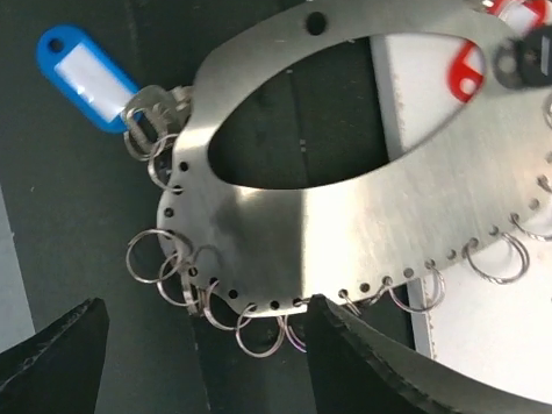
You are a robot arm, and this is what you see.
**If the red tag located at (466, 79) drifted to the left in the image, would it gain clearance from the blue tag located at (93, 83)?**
No

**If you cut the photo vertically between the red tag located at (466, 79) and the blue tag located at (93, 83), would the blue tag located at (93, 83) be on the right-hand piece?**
No

